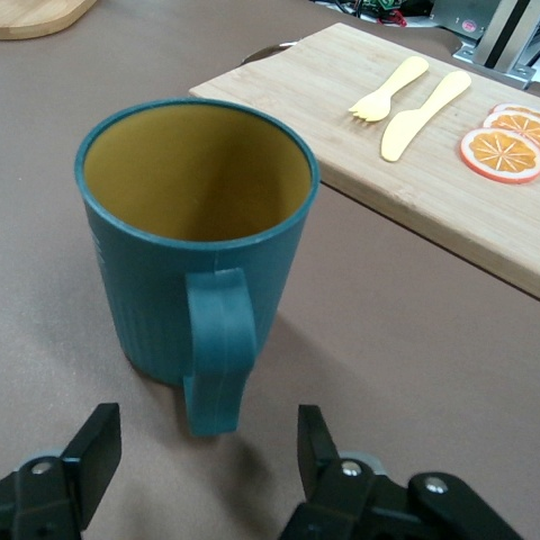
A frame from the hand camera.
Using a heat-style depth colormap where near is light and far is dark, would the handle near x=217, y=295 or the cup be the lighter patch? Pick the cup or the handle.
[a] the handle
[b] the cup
a
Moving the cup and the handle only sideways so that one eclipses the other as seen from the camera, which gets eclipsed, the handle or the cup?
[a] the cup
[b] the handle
a
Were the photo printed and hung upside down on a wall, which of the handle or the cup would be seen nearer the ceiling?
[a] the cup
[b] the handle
b
